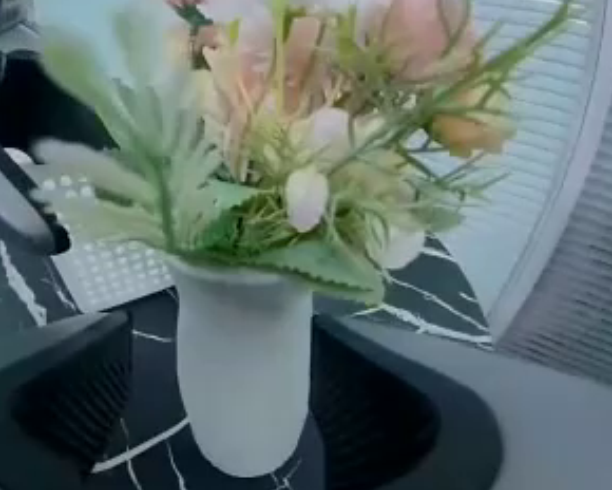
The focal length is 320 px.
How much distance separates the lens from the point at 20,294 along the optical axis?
363mm

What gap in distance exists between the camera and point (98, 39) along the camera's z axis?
2.853ft

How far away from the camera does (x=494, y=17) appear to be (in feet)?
1.29

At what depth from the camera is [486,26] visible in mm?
410

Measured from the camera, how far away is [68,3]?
2.810 ft

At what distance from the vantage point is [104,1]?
0.75 m

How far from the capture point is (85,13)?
0.83 m

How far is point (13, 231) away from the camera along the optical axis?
0.09m

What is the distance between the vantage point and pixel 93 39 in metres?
0.88
